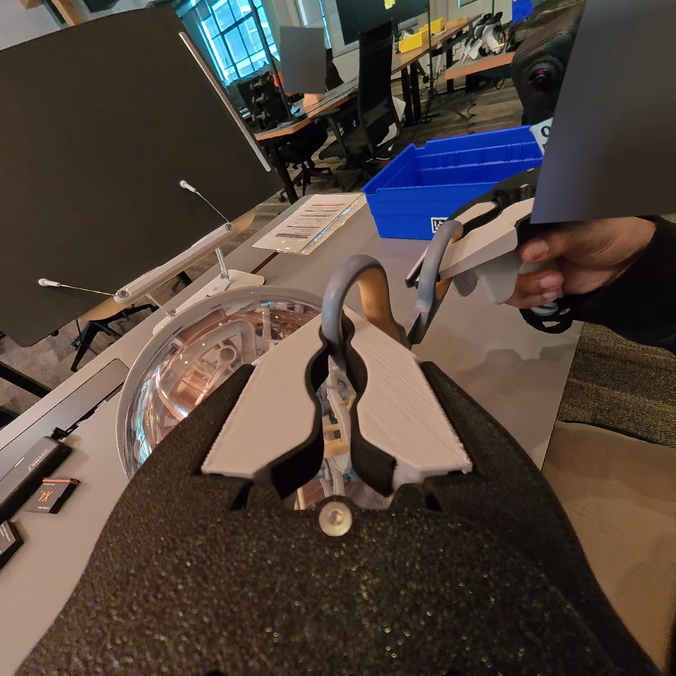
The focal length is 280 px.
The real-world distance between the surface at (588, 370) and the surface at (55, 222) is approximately one hundred forty-two centimetres.
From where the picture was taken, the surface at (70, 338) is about two hundred forty centimetres away.
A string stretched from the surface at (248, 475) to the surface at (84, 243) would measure fifty centimetres.
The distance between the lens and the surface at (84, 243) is forty centimetres.
